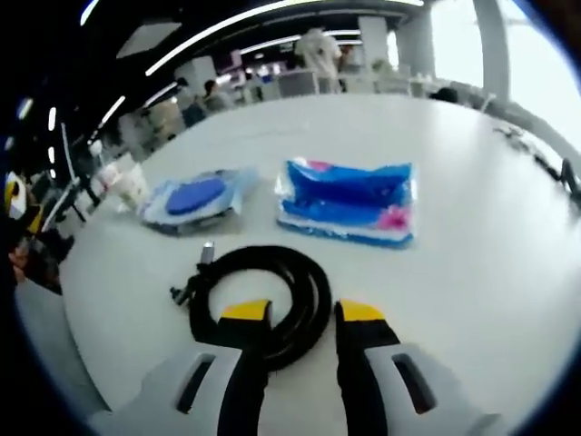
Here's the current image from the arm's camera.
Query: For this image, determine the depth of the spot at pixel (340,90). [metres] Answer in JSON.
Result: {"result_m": 2.43}
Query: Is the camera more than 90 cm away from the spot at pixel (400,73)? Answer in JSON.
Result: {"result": true}
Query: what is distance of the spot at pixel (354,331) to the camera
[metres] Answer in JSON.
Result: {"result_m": 0.08}
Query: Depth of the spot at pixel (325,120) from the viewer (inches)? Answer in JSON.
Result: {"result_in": 17}
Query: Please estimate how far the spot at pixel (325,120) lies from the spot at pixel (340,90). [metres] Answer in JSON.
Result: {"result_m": 2.67}
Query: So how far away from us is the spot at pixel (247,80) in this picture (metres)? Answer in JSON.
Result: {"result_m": 2.83}
